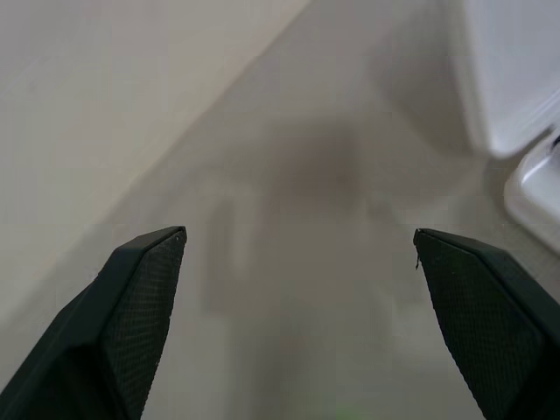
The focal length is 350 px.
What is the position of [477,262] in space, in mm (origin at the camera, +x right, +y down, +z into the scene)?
(42, 11, 73)

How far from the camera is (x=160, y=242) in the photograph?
0.084 metres

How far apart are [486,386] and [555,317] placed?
0.069 ft

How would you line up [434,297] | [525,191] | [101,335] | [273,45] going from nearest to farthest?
1. [101,335]
2. [434,297]
3. [525,191]
4. [273,45]

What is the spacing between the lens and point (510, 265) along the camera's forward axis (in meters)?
0.071

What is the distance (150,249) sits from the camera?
77 mm

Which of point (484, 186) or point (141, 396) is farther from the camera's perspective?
point (484, 186)

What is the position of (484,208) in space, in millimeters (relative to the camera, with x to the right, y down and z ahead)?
(89, -1, 148)

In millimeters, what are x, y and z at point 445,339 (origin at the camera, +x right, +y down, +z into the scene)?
(42, 32, 86)

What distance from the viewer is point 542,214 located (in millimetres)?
141

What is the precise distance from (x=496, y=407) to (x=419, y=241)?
0.046 metres

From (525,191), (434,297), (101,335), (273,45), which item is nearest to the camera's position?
(101,335)

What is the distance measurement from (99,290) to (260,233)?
4.46 inches

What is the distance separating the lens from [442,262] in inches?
3.48

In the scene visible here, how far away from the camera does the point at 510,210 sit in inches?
5.71

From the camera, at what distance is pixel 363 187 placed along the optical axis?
165 mm

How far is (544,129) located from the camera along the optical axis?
147 mm

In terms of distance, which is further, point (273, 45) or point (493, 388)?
point (273, 45)

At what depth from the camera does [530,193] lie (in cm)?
14.7

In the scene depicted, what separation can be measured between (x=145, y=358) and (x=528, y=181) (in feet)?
0.526

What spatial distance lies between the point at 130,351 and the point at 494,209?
0.148 m

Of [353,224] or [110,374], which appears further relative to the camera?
[353,224]
